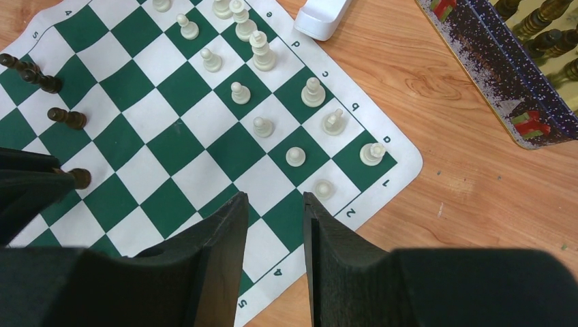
Input: how far left or right do the fingers have to go to be in line with the brown pawn located at (73, 118)
Output: 17.7 cm left
Input: Is the target, the dark pawn located at (51, 84), left or right of where the fingers are?
Output: left
Input: Looking at the gripper, is the board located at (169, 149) off to its left or its right?
Output: left
